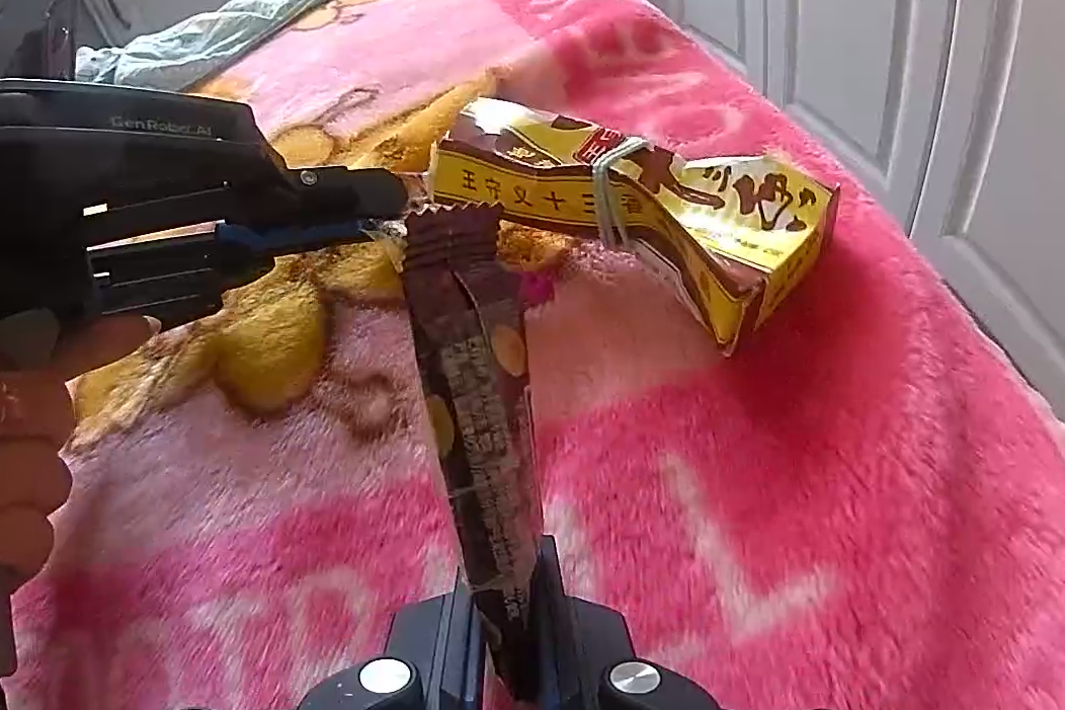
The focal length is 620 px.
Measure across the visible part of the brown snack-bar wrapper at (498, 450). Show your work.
Physical size ≈ 1.4 cm
Edges: (439, 462), (532, 444)
Size in pixels = √((532 − 439)² + (462 − 444)²) = 95 px
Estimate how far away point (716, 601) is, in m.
0.117
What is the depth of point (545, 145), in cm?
17.4
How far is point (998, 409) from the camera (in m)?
0.122
